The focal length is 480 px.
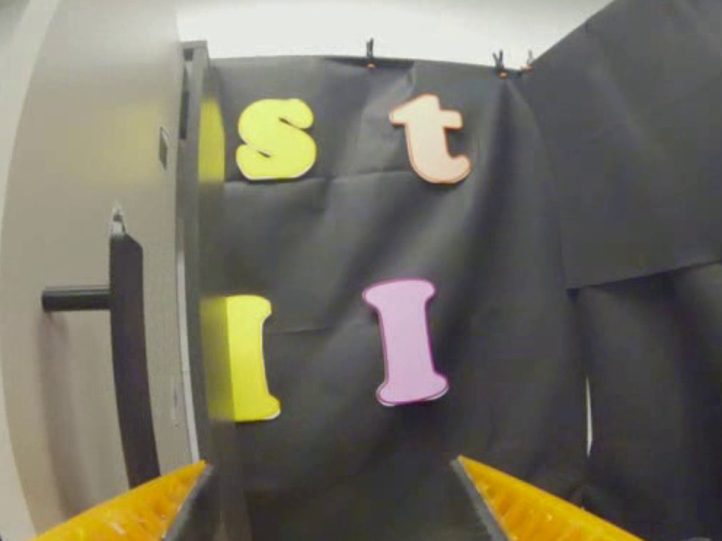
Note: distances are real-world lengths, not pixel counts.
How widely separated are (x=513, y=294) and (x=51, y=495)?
105.1 centimetres

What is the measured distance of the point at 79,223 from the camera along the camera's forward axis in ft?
0.578

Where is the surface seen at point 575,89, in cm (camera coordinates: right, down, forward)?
(53.4, -50.6, 98.2)

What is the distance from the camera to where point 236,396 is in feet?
2.945

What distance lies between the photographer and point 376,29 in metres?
1.179

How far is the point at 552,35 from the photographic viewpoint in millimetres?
1288

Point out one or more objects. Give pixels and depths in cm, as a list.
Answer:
- door (48, 336): 13.7 cm

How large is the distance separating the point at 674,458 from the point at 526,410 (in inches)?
15.39

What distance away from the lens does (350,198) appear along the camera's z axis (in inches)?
40.52

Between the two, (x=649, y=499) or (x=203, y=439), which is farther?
(x=649, y=499)

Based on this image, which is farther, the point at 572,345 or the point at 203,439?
the point at 572,345

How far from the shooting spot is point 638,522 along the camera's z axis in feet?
2.676

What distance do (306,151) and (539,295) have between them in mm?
671

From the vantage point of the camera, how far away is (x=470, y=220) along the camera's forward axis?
1060mm

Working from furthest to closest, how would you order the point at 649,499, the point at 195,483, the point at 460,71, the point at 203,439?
the point at 460,71 → the point at 649,499 → the point at 203,439 → the point at 195,483

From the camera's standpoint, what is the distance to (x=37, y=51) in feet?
0.387

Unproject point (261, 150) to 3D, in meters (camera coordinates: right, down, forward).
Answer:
(-0.223, -0.312, 1.010)

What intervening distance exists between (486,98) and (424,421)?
0.948m
